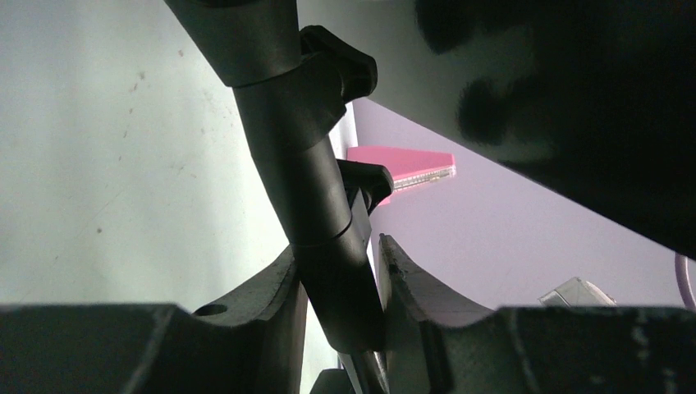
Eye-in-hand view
Input: Pick the farther one: point <254, 223> or point <482, 166>.
Output: point <482, 166>
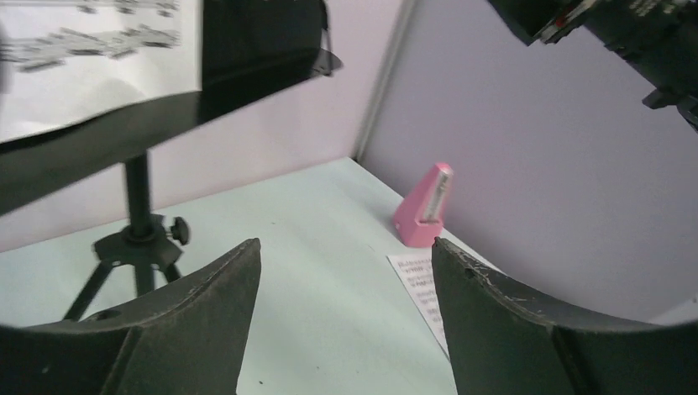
Input: Pick the farther one: point <365, 356> or point <531, 128>.
Output: point <531, 128>
